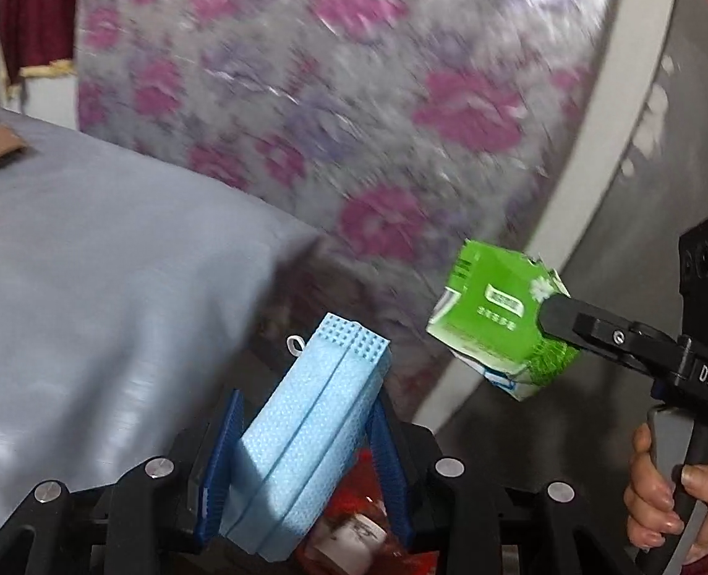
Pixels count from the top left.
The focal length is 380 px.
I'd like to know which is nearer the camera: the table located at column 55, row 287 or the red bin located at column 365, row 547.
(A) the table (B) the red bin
A

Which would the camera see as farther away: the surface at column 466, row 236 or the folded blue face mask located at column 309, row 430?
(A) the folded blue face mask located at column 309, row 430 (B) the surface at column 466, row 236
B

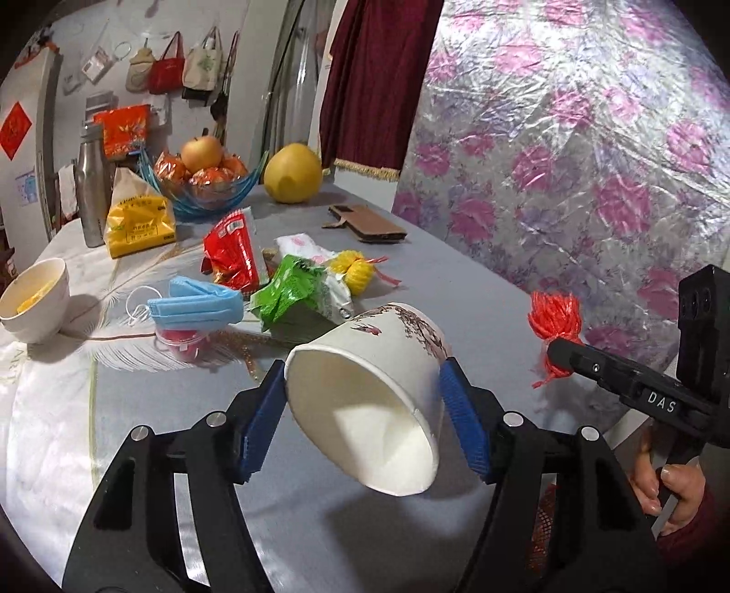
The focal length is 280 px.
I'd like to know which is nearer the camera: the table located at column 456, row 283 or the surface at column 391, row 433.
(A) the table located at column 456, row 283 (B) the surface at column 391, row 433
B

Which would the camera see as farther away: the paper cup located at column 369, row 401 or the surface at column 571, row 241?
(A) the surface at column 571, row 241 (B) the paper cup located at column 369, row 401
A

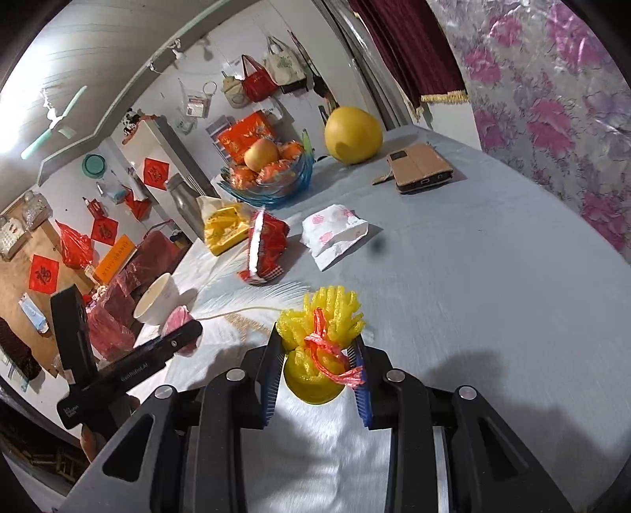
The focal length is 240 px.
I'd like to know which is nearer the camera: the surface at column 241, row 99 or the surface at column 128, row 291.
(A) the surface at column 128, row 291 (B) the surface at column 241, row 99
A

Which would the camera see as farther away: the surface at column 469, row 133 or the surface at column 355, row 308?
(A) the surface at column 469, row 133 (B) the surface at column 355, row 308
A

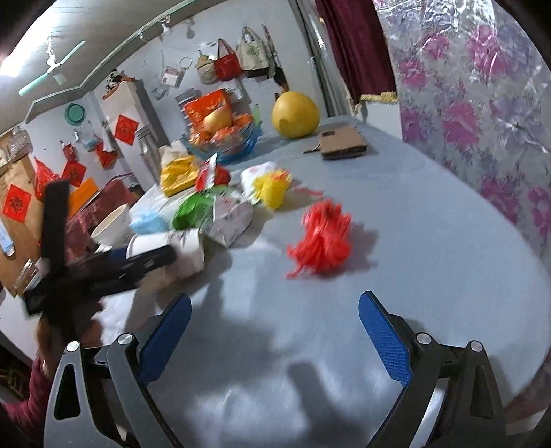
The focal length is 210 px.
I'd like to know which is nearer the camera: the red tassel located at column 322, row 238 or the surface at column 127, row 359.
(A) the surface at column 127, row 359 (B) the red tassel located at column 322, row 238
A

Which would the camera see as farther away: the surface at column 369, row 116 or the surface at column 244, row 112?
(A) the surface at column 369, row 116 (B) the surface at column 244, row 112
B

